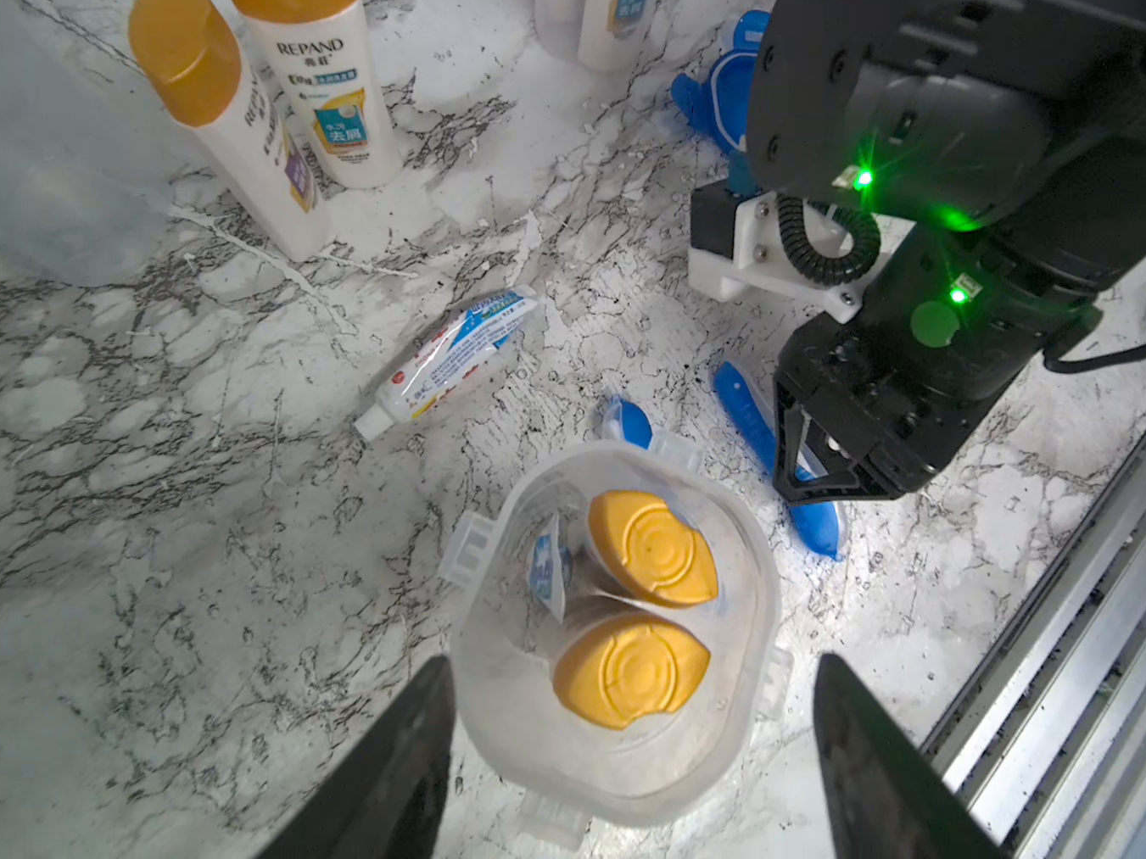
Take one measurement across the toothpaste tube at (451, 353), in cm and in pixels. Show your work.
Actual size ≈ 9.6 cm
Opposite edges: (359, 434), (525, 289)
Size in pixels = √((525 - 359)² + (434 - 289)²) = 220 px
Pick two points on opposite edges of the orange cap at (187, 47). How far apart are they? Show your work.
Actual size ≈ 2.8 cm
Opposite edges: (146, 74), (225, 23)
Size in pixels = √((225 - 146)² + (74 - 23)²) = 94 px
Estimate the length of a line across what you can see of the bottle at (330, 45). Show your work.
Actual size ≈ 3.8 cm
Opposite edges: (276, 73), (366, 27)
Size in pixels = √((366 - 276)² + (73 - 27)²) = 101 px
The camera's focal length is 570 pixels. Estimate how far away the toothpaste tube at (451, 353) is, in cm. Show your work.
Depth = focal length × actual size / size in pixels = 570 × 9.6 / 220 = 24.9 cm
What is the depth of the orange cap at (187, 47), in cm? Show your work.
Depth = focal length × actual size / size in pixels = 570 × 2.8 / 94 = 17.0 cm
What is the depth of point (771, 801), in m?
0.253
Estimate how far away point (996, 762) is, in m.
0.278
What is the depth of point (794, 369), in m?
0.200
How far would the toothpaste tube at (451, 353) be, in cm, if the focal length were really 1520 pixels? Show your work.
Depth = focal length × actual size / size in pixels = 1520 × 9.6 / 220 = 66.3 cm
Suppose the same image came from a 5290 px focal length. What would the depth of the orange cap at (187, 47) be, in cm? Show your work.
Depth = focal length × actual size / size in pixels = 5290 × 2.8 / 94 = 157.6 cm
